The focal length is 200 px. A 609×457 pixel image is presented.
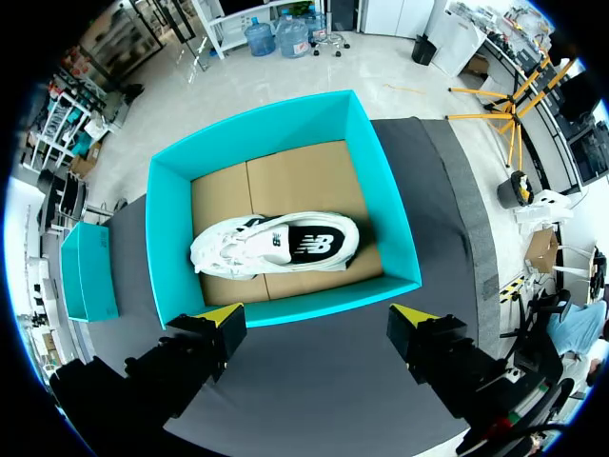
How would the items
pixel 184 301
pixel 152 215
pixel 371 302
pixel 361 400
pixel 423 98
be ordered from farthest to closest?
pixel 423 98 > pixel 361 400 > pixel 184 301 > pixel 152 215 > pixel 371 302

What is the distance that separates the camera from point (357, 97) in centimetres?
24.1

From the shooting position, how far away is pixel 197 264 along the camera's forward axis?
29.5 centimetres

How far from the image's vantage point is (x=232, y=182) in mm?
375

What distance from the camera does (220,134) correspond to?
272 mm

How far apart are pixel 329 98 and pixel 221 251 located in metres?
0.281

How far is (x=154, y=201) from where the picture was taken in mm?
254

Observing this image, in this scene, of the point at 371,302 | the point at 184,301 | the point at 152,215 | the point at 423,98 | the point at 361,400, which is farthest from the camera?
the point at 423,98

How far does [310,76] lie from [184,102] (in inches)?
51.91

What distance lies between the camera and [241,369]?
0.330 meters

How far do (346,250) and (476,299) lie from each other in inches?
14.14

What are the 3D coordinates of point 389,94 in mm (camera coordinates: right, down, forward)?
(599, -1163, 1290)

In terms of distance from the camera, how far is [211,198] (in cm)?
37.3

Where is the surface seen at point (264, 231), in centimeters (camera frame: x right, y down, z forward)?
(-7.3, -0.4, 26.8)

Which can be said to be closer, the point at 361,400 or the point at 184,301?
the point at 184,301

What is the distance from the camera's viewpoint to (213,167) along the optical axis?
1.180 feet

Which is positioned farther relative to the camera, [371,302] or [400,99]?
[400,99]

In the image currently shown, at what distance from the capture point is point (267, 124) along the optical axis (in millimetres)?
285

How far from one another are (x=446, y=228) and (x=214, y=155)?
19.09 inches

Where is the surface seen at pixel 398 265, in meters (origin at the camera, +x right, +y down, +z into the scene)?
(0.113, 0.043, 0.263)

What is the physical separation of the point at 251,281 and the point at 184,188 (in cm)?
24.8

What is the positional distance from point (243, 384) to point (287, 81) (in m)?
1.929
